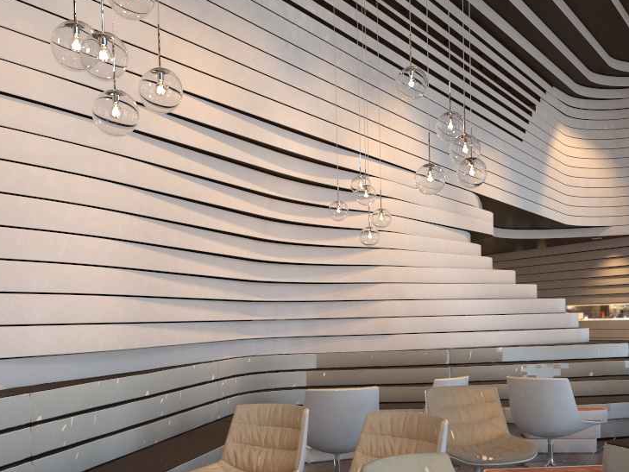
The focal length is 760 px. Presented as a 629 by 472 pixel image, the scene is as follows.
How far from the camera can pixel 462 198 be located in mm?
9890

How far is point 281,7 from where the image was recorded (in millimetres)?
6684

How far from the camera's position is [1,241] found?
4147 millimetres

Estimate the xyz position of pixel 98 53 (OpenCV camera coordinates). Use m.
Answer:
(-0.75, -0.62, 2.75)

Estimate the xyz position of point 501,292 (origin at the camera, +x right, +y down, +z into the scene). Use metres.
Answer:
(2.18, 0.65, 8.88)

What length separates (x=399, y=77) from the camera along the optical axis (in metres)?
4.06

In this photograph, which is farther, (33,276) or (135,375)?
(135,375)

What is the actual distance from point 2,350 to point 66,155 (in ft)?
4.03

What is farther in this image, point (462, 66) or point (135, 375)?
point (462, 66)

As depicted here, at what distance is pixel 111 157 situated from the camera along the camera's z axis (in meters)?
4.94

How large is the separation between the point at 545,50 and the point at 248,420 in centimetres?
996

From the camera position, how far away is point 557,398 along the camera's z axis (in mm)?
5745

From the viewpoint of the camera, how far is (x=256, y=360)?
24.4ft

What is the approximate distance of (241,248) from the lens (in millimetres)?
6578

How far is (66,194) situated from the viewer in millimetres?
4569

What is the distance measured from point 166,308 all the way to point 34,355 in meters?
1.44

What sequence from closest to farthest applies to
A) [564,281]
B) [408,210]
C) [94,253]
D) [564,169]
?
[94,253]
[408,210]
[564,169]
[564,281]

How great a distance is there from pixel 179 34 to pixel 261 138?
113 cm

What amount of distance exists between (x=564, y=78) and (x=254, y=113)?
9038 mm

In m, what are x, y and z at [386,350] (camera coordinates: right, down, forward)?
(0.76, 1.20, 7.95)

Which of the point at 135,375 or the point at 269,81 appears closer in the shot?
the point at 135,375

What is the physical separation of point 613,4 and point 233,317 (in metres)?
8.24

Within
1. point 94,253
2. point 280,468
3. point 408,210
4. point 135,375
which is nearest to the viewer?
point 280,468
